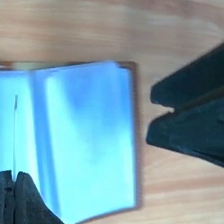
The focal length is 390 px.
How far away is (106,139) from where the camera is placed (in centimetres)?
25.5

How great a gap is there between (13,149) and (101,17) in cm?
11.4

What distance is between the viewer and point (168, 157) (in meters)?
0.316

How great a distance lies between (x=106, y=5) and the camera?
27.0 cm

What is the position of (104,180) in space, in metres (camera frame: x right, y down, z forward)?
(-0.005, 0.044, 0.253)

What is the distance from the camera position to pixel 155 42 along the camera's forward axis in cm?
30.5

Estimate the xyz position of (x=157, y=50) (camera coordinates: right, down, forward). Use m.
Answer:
(0.032, -0.045, 0.307)

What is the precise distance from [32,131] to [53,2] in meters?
0.082

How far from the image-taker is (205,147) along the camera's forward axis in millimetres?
210

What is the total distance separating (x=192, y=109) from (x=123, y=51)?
0.314 ft

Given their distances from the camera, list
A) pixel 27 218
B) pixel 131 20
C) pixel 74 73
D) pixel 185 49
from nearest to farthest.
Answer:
pixel 27 218 < pixel 74 73 < pixel 131 20 < pixel 185 49

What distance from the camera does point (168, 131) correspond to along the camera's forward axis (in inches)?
8.21

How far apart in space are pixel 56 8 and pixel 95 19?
0.106ft

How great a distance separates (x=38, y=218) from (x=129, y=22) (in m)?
0.212

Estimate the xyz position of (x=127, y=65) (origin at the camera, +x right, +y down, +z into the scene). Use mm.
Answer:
(9, -32, 285)

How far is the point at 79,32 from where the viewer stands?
9.98 inches

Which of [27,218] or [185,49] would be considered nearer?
[27,218]

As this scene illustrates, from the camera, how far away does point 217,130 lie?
0.203 m

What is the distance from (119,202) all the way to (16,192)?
157 millimetres

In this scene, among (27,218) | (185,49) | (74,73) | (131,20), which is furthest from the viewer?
(185,49)

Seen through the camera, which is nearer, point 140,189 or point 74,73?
point 74,73

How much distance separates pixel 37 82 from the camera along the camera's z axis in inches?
8.57
